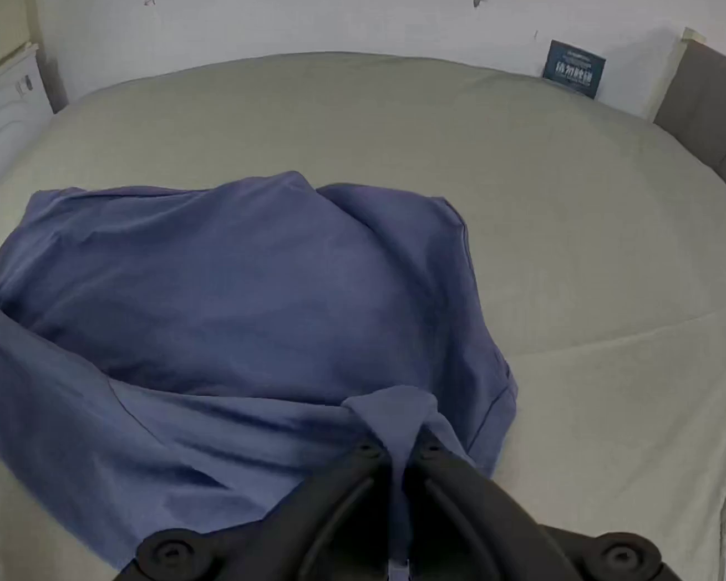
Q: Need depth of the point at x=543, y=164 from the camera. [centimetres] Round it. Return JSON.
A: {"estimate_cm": 32}
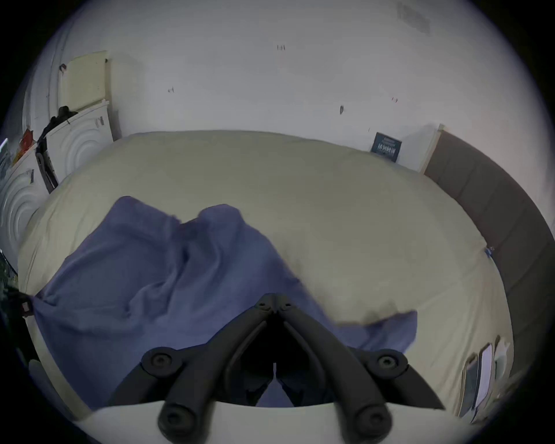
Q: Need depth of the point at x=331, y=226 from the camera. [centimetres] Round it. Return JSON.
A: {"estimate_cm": 27}
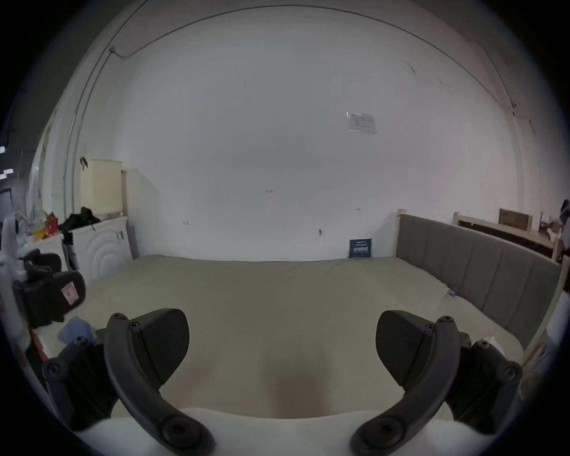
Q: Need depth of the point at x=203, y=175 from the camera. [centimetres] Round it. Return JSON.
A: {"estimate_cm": 107}
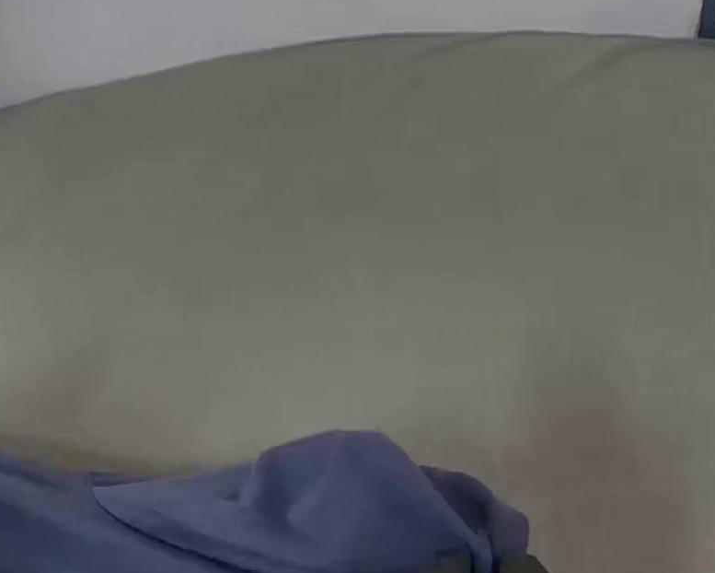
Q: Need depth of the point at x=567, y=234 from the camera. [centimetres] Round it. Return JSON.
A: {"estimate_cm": 35}
